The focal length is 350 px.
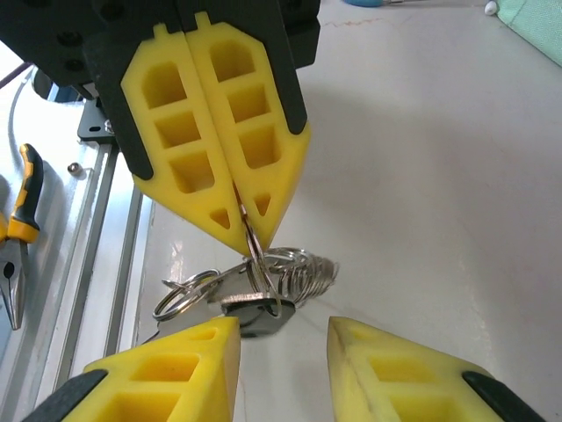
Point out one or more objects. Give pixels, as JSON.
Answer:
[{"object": "short link chain", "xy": [309, 268]}, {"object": "keyring", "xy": [260, 264]}, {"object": "smaller ring", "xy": [183, 294]}]

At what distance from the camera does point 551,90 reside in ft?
1.089

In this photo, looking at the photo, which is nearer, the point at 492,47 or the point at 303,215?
the point at 303,215

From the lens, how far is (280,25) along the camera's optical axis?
0.304 feet

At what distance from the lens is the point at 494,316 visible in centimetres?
23.7

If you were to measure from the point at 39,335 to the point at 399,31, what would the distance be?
440 mm

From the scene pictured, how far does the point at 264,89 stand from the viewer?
94 mm

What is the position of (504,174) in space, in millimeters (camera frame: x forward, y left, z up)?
(290, -191, 31)

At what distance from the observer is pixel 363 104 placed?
332 millimetres

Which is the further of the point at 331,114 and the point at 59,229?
the point at 331,114

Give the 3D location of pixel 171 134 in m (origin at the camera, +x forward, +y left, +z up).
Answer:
(0.097, 0.030, 0.021)

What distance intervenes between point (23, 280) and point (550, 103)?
0.475 m

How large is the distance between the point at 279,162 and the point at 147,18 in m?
0.052

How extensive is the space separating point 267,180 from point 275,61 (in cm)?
3.2

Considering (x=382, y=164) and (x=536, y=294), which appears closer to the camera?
(x=536, y=294)

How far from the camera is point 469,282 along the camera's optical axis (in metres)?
0.249

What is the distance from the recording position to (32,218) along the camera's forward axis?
0.271 metres

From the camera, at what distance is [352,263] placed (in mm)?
258
